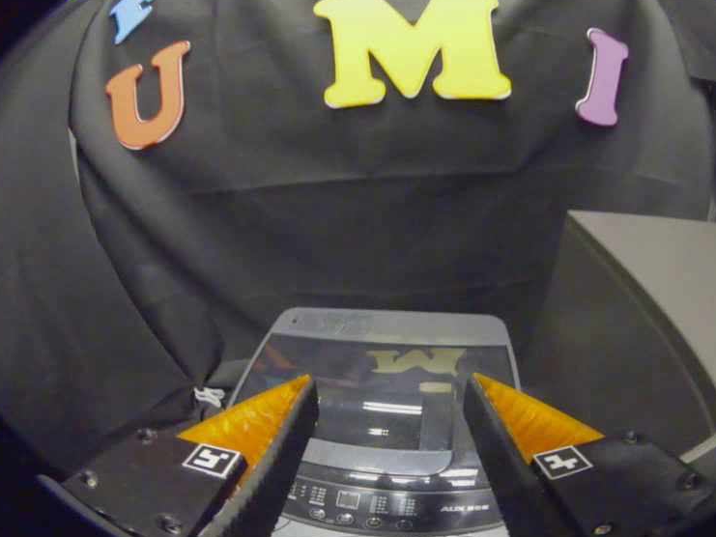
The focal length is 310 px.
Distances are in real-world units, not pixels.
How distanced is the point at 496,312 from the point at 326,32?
892 mm

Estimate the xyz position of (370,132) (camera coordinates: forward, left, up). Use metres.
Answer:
(0.557, -0.018, 0.304)

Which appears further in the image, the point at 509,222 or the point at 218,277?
the point at 218,277

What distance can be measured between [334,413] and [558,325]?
297mm

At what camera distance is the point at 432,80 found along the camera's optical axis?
0.471 meters

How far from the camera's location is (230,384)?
3.631 ft

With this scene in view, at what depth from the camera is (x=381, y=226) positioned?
0.679 meters

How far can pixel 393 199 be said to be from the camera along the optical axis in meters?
0.637

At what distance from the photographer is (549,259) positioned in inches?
26.63

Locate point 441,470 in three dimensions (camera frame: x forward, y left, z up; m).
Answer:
(0.243, -0.075, -0.238)

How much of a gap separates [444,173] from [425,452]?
56.0 centimetres

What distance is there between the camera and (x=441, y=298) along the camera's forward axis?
783 mm

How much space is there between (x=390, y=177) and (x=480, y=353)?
0.429 metres

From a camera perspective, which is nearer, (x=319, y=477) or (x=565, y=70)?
(x=319, y=477)

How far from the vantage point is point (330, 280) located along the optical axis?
2.576ft

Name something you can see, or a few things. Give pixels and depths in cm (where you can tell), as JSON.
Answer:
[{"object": "control panel", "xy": [380, 503]}, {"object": "small white cord", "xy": [210, 397]}, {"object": "washing machine", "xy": [380, 412], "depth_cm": 32.1}, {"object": "grey box", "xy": [673, 340]}]

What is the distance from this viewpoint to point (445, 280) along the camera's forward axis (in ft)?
2.450

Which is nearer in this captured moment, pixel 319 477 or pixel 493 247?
pixel 319 477
